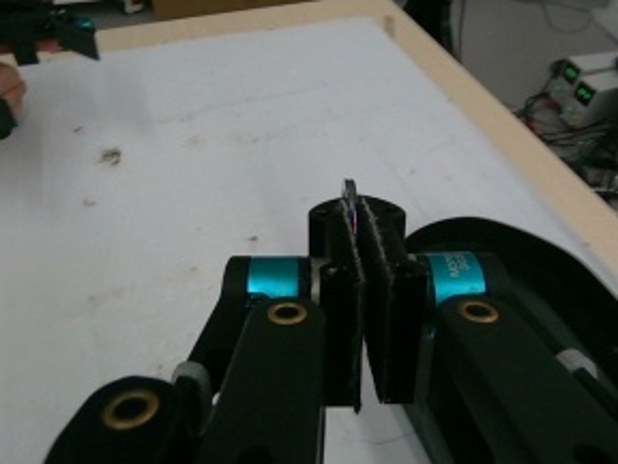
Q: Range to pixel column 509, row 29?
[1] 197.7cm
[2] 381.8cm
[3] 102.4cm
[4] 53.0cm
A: 1
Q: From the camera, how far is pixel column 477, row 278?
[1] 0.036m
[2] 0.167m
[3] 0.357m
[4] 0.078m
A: 4
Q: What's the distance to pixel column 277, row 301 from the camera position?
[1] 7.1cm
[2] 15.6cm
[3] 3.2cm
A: 1
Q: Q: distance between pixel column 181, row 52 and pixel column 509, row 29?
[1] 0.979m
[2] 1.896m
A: 2
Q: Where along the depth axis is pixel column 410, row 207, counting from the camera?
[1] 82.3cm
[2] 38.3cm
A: 2
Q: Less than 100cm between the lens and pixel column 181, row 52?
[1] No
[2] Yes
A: 2
